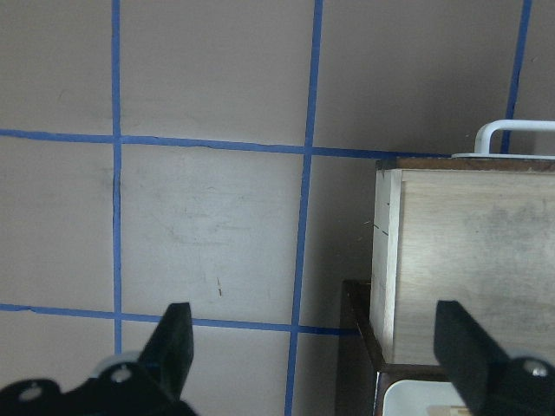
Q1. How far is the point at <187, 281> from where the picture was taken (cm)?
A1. 53.6

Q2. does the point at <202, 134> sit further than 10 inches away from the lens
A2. Yes.

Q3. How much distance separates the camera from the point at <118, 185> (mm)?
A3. 517

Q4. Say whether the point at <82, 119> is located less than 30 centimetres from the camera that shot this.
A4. No.

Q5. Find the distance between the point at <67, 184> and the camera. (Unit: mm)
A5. 518

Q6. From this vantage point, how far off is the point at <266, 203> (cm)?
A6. 51.6

